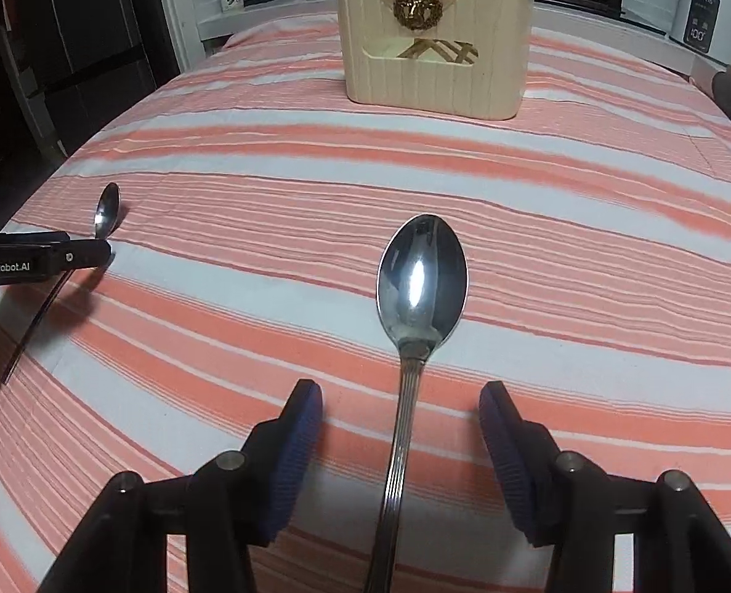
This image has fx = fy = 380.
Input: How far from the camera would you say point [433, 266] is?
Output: approx. 0.156 m
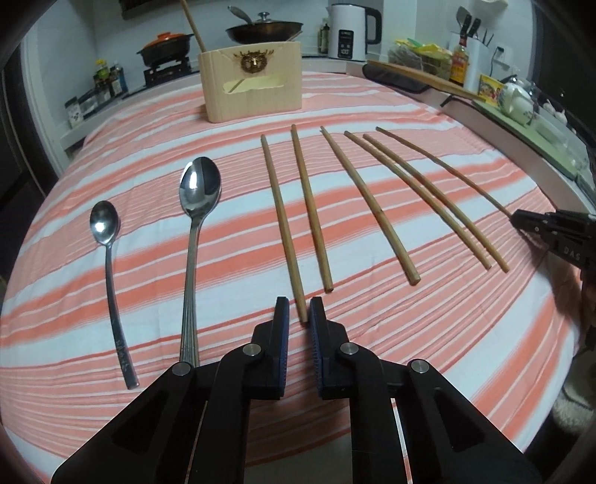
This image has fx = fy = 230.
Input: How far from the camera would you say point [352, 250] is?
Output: approx. 0.153 m
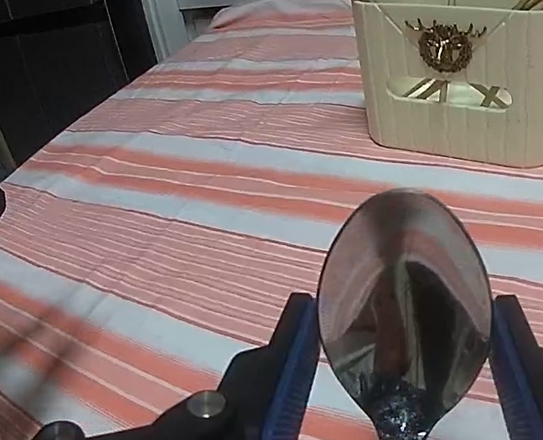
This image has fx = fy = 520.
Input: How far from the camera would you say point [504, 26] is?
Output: approx. 0.291 m
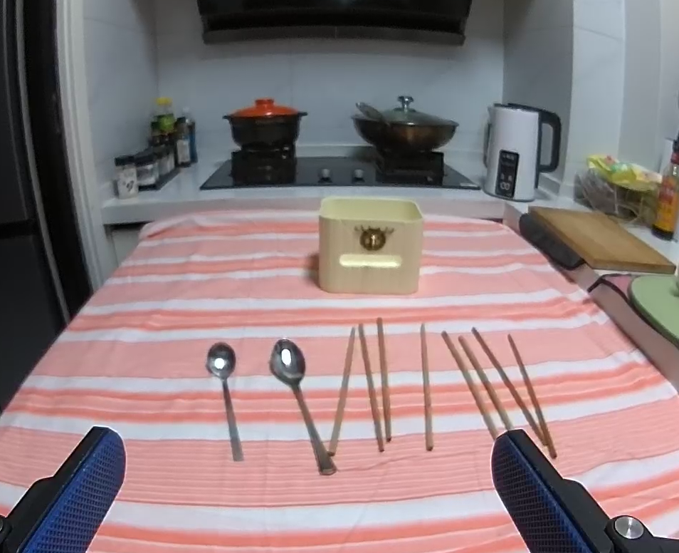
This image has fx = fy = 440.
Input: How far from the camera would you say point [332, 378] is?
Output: approx. 0.509 m
